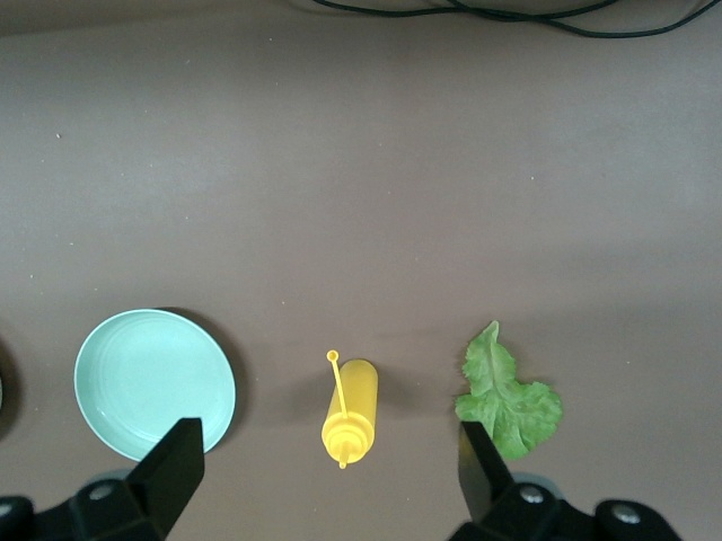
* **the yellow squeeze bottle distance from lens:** 38 cm
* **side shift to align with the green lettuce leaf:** right 20 cm
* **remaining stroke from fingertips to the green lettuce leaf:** 33 cm
